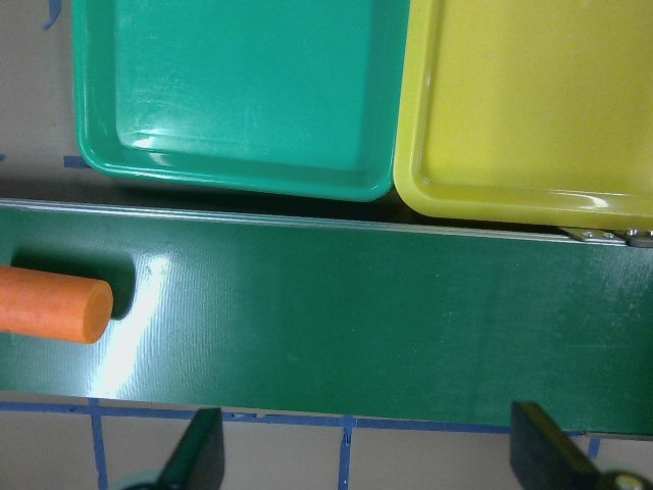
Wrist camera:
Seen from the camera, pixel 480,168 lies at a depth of 38.5cm.
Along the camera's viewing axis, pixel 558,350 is 34.9cm out.
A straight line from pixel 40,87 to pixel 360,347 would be 32.8cm long.
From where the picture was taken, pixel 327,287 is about 34.2cm away.
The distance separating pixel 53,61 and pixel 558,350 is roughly 44.8cm.
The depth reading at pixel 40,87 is 38.0cm.
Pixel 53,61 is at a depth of 37.5cm.
